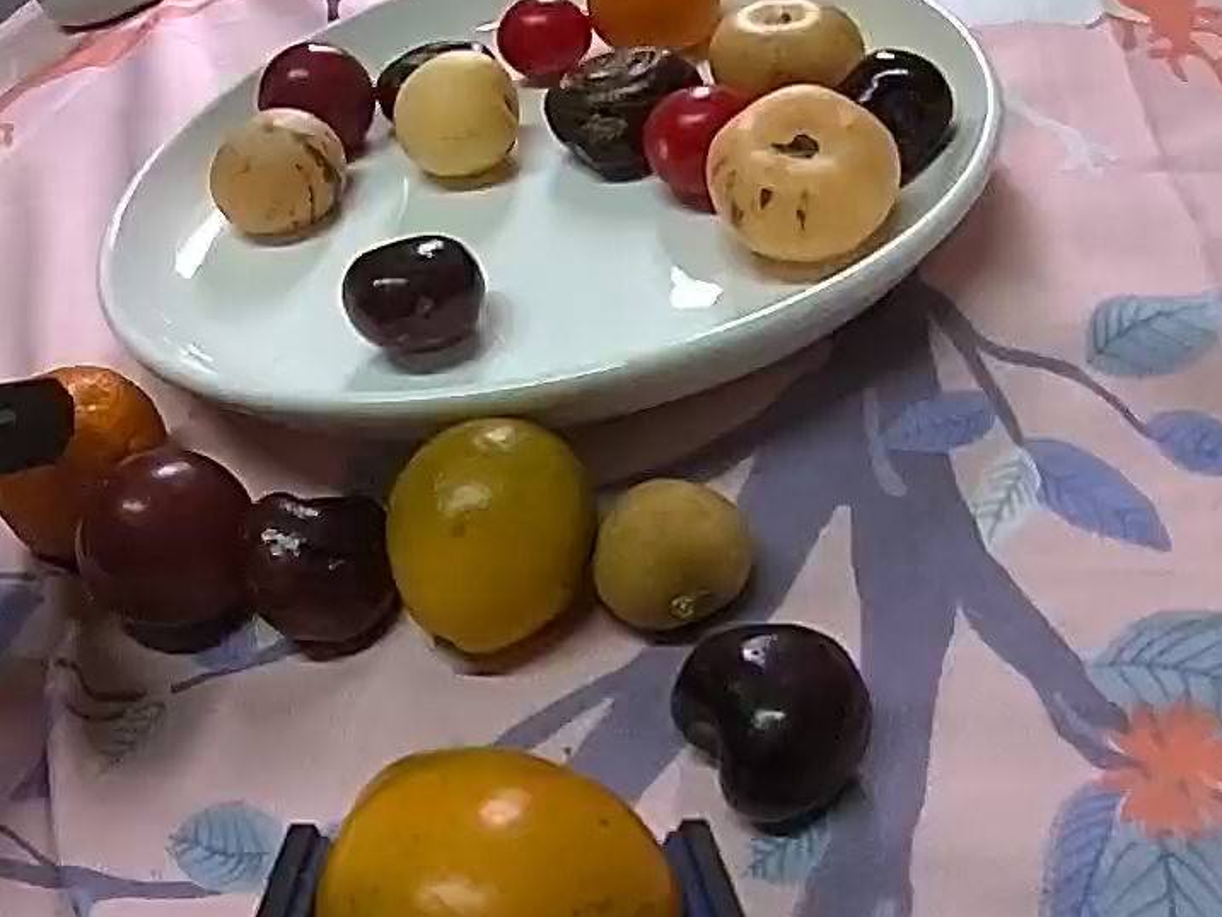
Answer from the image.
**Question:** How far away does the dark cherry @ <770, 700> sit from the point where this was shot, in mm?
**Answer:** Approximately 154 millimetres

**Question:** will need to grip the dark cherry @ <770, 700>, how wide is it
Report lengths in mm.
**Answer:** Approximately 26 millimetres

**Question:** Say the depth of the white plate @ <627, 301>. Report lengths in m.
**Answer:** Approximately 0.246 metres

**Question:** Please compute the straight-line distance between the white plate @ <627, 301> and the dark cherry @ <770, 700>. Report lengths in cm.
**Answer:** Approximately 12.6 centimetres

